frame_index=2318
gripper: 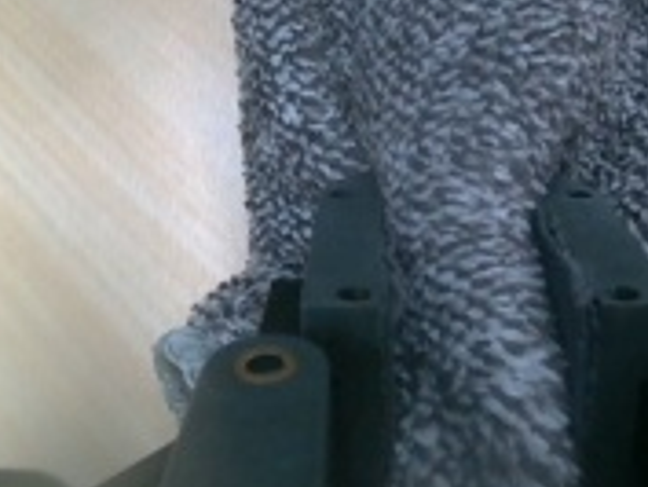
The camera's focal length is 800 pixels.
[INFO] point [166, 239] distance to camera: 14 cm
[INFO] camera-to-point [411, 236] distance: 8 cm
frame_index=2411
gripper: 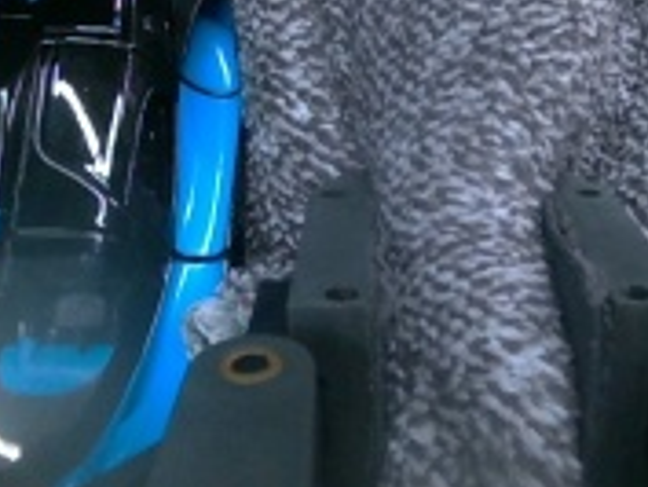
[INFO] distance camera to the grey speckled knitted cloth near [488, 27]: 8 cm
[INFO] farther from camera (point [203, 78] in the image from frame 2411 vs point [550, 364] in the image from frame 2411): point [203, 78] in the image from frame 2411
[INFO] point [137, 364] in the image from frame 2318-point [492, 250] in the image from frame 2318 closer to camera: point [492, 250] in the image from frame 2318
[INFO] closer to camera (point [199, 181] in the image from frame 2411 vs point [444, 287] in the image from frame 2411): point [444, 287] in the image from frame 2411
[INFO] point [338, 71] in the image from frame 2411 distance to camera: 9 cm
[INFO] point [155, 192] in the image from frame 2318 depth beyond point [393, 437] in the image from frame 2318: 6 cm
